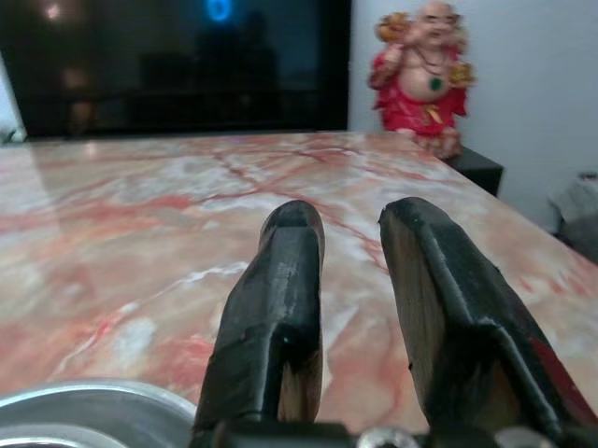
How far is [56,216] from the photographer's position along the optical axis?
44.3 cm

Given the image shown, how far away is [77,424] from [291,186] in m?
0.39

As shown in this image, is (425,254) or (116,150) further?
(116,150)

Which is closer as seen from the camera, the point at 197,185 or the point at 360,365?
the point at 360,365

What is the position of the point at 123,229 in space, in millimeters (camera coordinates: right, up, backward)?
(-187, -9, -404)

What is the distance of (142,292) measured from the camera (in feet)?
0.99

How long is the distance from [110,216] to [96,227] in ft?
0.10

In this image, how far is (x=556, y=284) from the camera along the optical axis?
0.31 meters

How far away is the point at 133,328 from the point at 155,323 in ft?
0.05

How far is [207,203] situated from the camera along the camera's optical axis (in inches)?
18.31

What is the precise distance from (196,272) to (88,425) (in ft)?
0.55

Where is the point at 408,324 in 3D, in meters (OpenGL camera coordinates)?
(0.026, -0.024, -0.084)

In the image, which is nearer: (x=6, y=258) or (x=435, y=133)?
(x=6, y=258)

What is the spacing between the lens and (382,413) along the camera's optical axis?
0.20m

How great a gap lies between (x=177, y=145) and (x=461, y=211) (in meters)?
0.57

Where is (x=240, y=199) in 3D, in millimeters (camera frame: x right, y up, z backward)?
(-70, 27, -475)

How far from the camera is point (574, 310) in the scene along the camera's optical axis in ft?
0.91

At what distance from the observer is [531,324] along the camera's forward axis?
0.07 meters

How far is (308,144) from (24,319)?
55.5 centimetres

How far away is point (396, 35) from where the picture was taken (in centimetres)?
111.8

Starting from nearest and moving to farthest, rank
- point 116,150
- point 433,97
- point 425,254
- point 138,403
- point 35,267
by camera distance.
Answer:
point 425,254
point 138,403
point 35,267
point 116,150
point 433,97

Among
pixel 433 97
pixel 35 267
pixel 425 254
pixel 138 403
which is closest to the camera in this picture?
pixel 425 254

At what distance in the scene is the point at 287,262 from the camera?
0.228 feet
